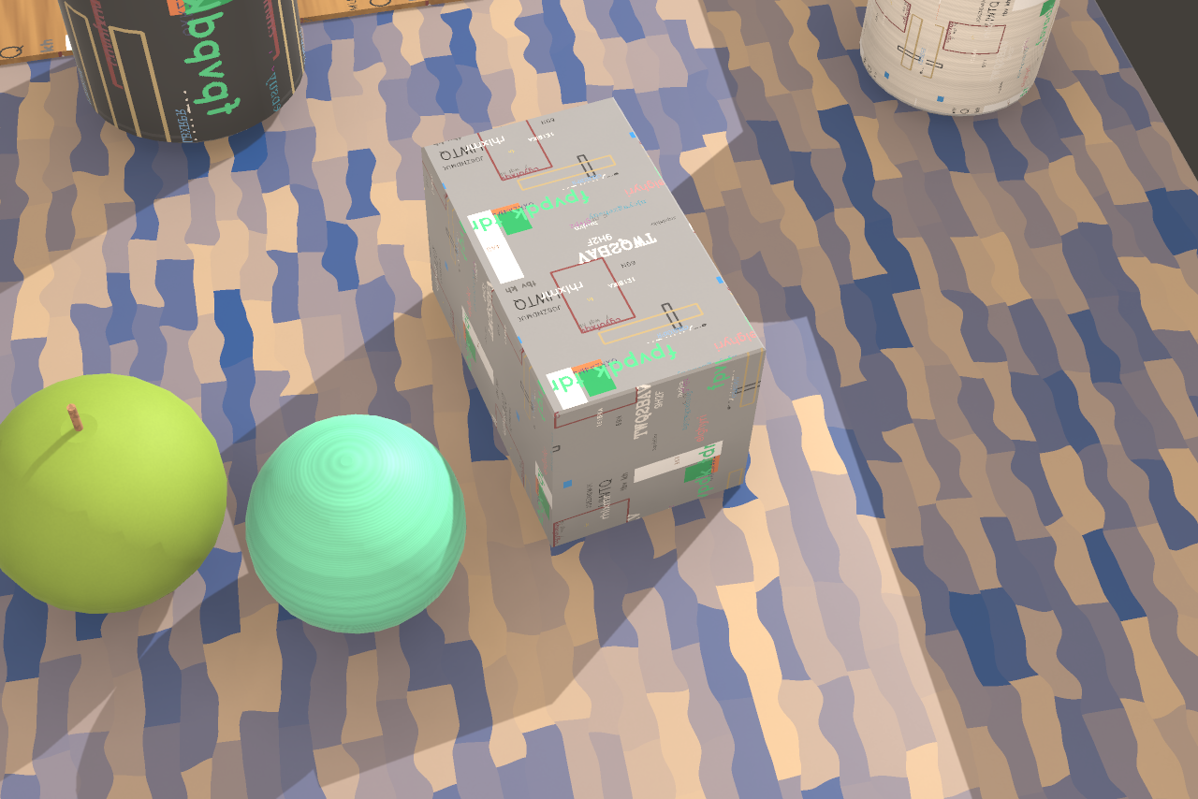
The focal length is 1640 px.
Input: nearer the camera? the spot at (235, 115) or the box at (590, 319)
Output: The box at (590, 319), by the look of it.
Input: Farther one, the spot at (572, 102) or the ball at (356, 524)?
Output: The spot at (572, 102) sits farther back.
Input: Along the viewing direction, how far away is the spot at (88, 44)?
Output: Maybe 0.607m.
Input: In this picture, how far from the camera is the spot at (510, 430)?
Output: That's 0.544m.
